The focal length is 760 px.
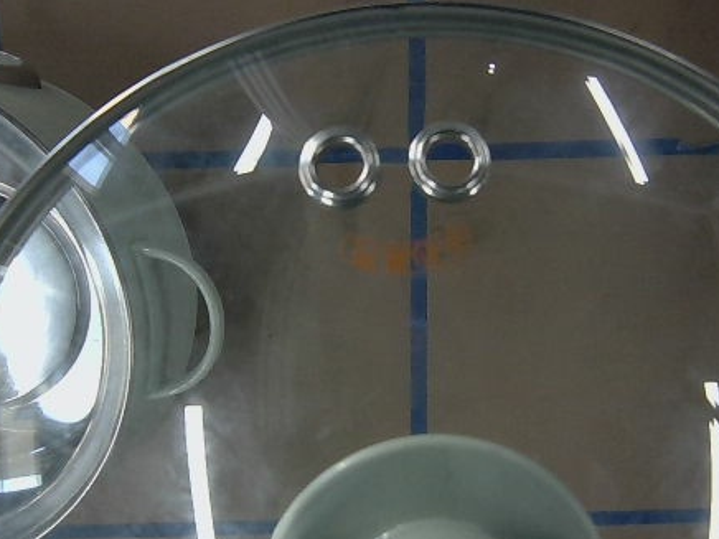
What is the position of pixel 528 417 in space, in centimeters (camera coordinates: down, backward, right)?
(9.4, -47.4, 10.7)

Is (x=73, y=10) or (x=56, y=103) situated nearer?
(x=56, y=103)

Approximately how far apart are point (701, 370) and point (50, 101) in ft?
1.289

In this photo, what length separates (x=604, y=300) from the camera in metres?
0.450

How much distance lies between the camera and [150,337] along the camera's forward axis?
0.356 meters

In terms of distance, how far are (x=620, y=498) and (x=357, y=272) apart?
23.0 centimetres

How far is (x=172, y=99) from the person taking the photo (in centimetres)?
21.0

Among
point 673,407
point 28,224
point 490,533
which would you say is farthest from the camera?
point 673,407

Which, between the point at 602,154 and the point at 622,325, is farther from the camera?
the point at 622,325

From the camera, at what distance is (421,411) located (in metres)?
0.471

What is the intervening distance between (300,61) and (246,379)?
0.734ft

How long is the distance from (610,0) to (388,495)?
1.220 feet

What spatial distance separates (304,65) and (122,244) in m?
0.125

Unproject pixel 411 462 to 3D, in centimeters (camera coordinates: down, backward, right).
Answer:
(3.9, -15.1, 1.0)

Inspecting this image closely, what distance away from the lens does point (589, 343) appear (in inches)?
18.05

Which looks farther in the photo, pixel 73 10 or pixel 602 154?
pixel 73 10

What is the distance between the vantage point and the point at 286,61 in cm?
21.2

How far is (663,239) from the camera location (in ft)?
1.390

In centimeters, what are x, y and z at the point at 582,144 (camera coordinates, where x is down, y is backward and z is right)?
(-6.3, -38.2, 11.2)

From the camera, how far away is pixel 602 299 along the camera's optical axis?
0.449 m

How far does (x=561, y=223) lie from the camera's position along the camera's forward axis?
1.395 feet

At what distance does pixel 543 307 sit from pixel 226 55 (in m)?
0.299

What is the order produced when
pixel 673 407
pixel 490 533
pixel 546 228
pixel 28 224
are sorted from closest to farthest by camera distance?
pixel 490 533 → pixel 28 224 → pixel 546 228 → pixel 673 407
